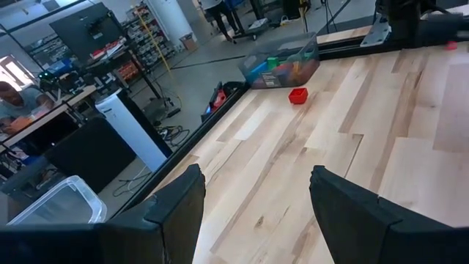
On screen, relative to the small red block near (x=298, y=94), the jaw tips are lower.
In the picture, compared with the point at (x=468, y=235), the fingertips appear higher.
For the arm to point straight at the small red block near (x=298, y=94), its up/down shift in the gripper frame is 1.6 inches down.
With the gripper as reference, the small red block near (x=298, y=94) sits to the right.
